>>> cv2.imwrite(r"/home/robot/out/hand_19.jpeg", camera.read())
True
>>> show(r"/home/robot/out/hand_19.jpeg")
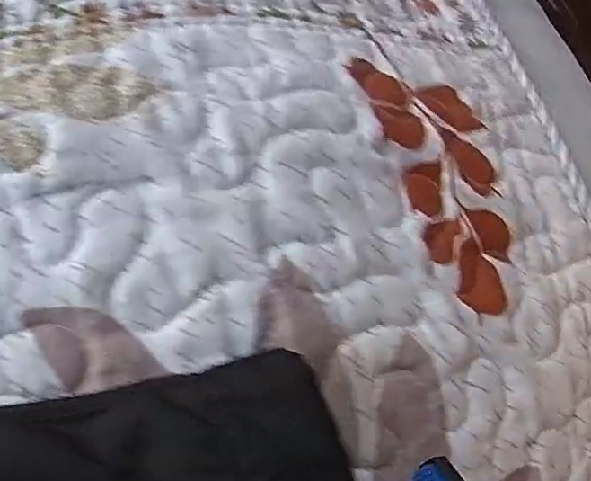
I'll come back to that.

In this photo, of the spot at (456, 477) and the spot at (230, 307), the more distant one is the spot at (230, 307).
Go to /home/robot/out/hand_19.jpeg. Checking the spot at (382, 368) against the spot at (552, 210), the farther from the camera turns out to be the spot at (552, 210).
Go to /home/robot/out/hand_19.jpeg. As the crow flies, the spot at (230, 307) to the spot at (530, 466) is 10.7 centimetres.
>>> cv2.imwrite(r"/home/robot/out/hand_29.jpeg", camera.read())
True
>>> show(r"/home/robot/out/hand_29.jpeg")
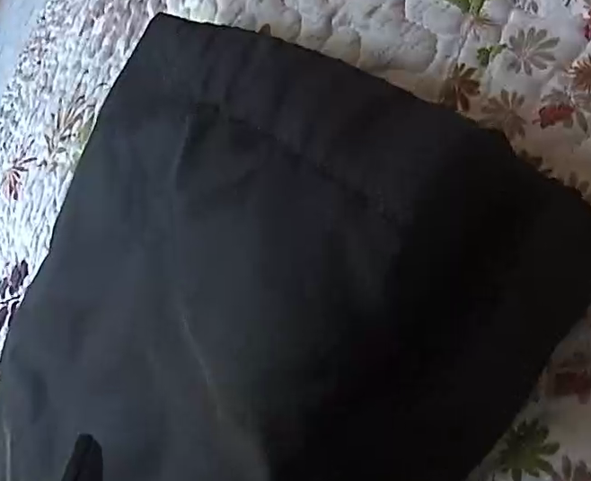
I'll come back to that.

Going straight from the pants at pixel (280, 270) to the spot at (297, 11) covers 12.1 centimetres.
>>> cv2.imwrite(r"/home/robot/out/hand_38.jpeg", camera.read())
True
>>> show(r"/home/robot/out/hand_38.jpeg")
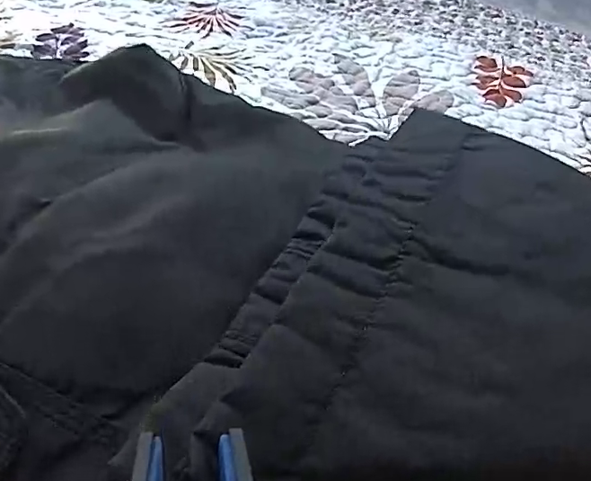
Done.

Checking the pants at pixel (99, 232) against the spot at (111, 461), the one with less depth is the spot at (111, 461).
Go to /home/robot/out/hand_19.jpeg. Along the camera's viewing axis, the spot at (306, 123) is 17.0 centimetres out.
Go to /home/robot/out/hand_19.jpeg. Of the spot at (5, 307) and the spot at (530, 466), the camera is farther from the spot at (530, 466).
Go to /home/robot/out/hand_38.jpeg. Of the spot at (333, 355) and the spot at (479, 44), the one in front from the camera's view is the spot at (333, 355).
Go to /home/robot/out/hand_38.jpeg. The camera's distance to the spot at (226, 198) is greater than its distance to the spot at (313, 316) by 5.4 centimetres.
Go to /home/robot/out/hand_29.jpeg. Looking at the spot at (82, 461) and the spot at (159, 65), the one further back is the spot at (159, 65).
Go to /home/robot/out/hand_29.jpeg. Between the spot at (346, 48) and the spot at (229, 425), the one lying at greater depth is the spot at (346, 48).
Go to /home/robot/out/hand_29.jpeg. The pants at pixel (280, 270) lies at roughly 11.8 centimetres from the camera.
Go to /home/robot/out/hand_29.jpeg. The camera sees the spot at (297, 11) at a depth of 19.6 centimetres.
